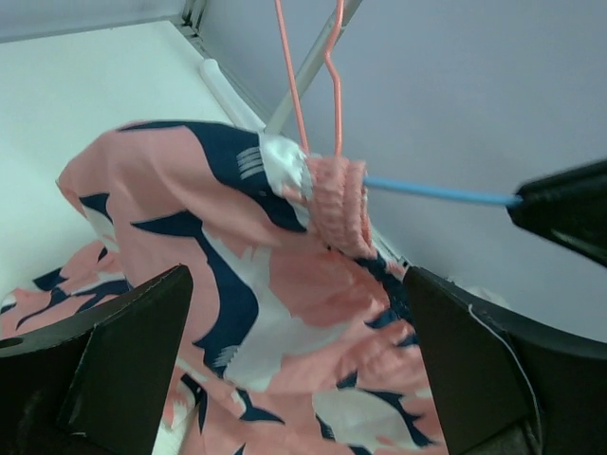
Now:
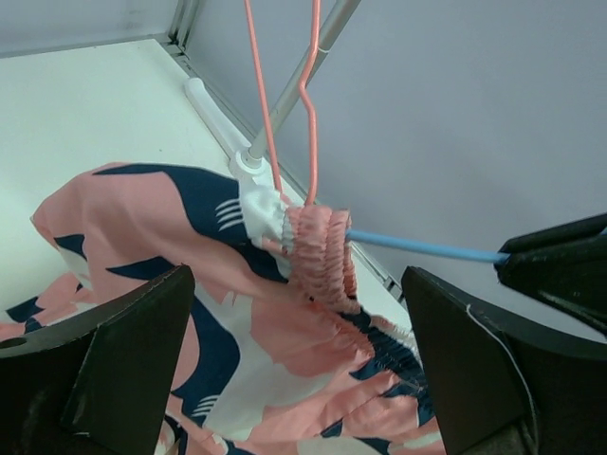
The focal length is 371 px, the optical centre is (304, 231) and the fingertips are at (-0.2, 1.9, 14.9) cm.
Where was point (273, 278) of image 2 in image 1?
[292, 227]
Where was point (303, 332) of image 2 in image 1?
[320, 282]
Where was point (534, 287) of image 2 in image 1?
[547, 227]
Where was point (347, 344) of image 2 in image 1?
[363, 293]
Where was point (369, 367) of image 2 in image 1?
[384, 317]
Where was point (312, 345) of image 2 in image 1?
[329, 295]
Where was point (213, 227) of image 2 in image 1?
[235, 176]
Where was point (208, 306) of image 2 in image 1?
[228, 261]
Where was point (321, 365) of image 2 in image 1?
[338, 315]
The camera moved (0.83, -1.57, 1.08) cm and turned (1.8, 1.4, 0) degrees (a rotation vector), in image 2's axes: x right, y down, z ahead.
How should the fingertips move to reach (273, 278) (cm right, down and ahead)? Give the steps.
Same point in image 1: (292, 227)
Lens distortion: small
Corrected for the turn = (292, 227) rotated by (-1.8, -1.4, 0) degrees = (283, 239)
Parallax in y = 239 − 278 = -39 px
Pixels from centre = 239 − 231 = 8 px
Depth = (focal length × move down − pixels from centre × move ahead) / parallax = (371 × (-1.57) − 8 × 1.08) / (-39) = (-582.47 − 8.64) / (-39) = -591.11 / (-39) = 15.2 cm
Right of the camera = (x − centre x) × depth / focal length = (273 − 304) × 15.2 / 371 = -1.3 cm
Down from the camera = (y − centre y) × depth / focal length = (278 − 231) × 15.2 / 371 = 1.9 cm
From the fingertips = (right, down, depth) − fingertips = (-1.3, 1.9, 15.2) − (-0.2, 1.9, 14.9) = (-1.1, 0.0, 0.3) cm
If I closed now, would that point be between the fingertips? yes
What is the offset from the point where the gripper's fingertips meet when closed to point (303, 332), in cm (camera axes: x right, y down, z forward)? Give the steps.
Same point in image 1: (320, 282)
Lens distortion: small
Corrected for the turn = (320, 282) rotated by (-1.8, -1.4, 0) degrees = (311, 294)
Parallax in y = 294 − 332 = -38 px
Pixels from centre = 294 − 231 = 63 px
Depth = (focal length × move down − pixels from centre × move ahead) / parallax = (371 × (-1.57) − 63 × 1.08) / (-38) = (-582.47 − 68.04) / (-38) = -650.51 / (-38) = 17.1 cm
Right of the camera = (x − centre x) × depth / focal length = (303 − 304) × 17.1 / 371 = 0.0 cm
Down from the camera = (y − centre y) × depth / focal length = (332 − 231) × 17.1 / 371 = 4.7 cm
From the fingertips = (right, down, depth) − fingertips = (0.0, 4.7, 17.1) − (-0.2, 1.9, 14.9) = (0.2, 2.8, 2.2) cm
If I closed now, would that point be between the fingertips? no
